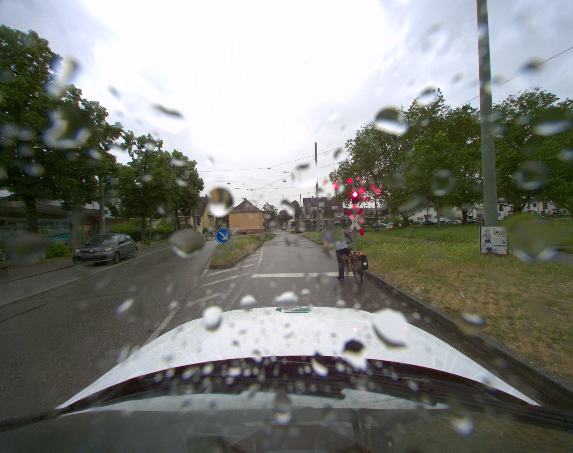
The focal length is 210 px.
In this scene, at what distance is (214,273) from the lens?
851cm

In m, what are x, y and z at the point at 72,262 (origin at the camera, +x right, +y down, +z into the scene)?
(-11.67, 1.97, 11.49)

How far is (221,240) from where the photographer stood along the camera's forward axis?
883 centimetres

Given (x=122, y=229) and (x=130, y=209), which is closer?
(x=130, y=209)

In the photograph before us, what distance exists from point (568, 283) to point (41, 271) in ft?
55.7

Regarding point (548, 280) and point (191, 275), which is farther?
point (191, 275)

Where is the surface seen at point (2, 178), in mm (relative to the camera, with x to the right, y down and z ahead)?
(-16352, -2639, 12167)

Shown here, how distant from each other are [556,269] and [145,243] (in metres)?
27.2

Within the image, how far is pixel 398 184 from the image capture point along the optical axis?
2816 centimetres

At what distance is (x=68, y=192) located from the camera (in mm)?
15376

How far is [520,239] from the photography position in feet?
35.6

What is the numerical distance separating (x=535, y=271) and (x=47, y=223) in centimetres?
3063

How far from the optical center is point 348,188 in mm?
33162

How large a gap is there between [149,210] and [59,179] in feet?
30.8

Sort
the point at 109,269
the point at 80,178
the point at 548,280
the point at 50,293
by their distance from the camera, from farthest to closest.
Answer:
the point at 80,178 > the point at 109,269 > the point at 50,293 > the point at 548,280

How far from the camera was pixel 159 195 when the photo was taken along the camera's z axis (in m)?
21.5

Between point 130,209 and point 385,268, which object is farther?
point 130,209

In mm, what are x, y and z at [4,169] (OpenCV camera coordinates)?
(-15617, -3014, 11726)

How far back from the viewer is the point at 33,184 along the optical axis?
12.7 metres

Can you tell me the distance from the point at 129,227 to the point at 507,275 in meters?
36.2

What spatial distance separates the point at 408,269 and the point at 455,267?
121 cm

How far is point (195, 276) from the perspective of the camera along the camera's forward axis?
8.30 m

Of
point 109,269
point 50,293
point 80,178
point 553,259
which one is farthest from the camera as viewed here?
point 80,178
